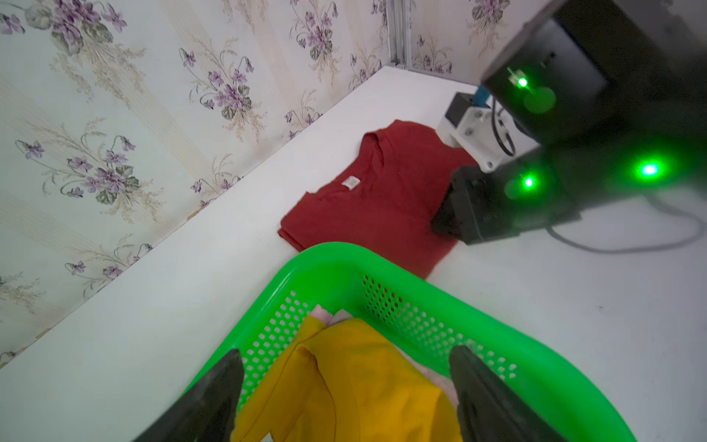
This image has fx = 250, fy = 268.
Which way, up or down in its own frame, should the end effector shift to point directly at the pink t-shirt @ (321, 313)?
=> It's down.
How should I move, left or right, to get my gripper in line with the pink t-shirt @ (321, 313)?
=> Going by the photo, left.
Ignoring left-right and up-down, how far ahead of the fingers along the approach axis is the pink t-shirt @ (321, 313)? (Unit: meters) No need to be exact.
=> That'd be 0.13 meters.
